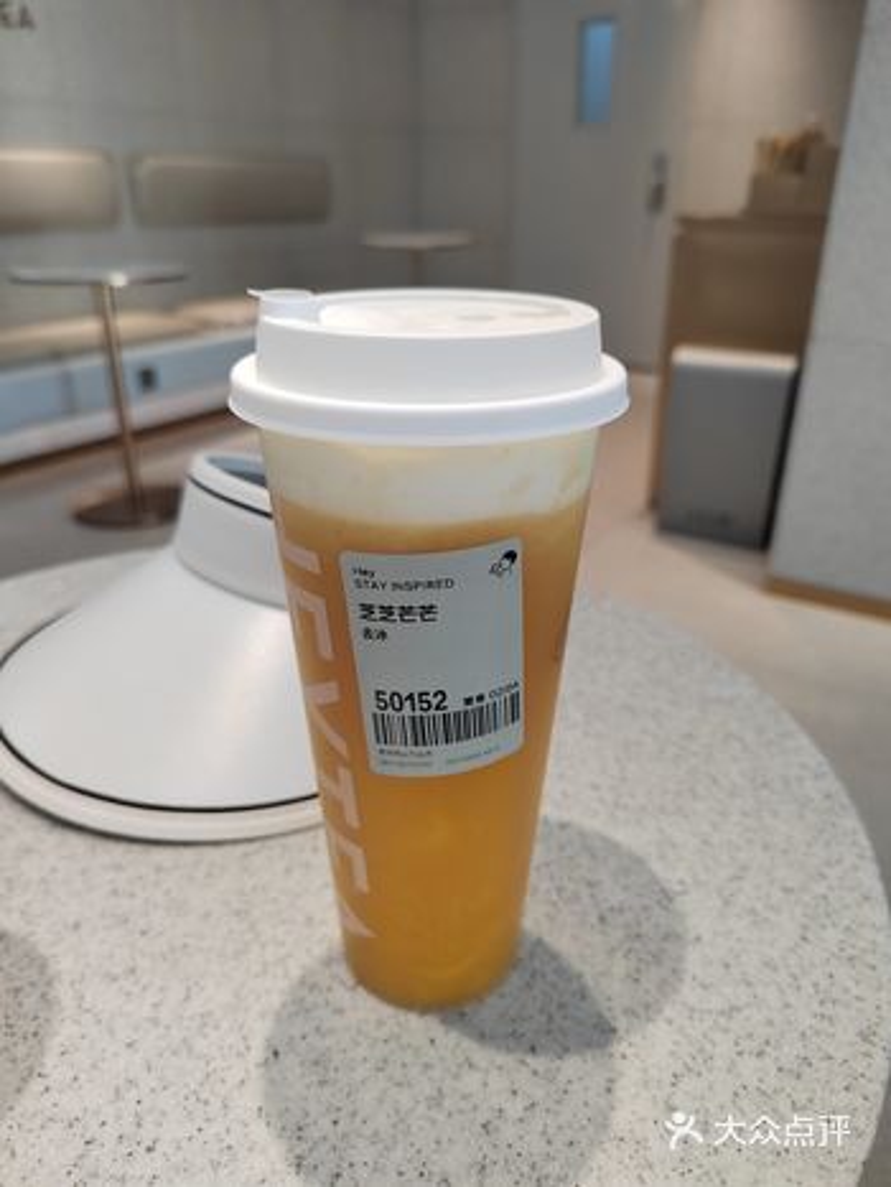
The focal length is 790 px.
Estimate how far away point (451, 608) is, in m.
0.18
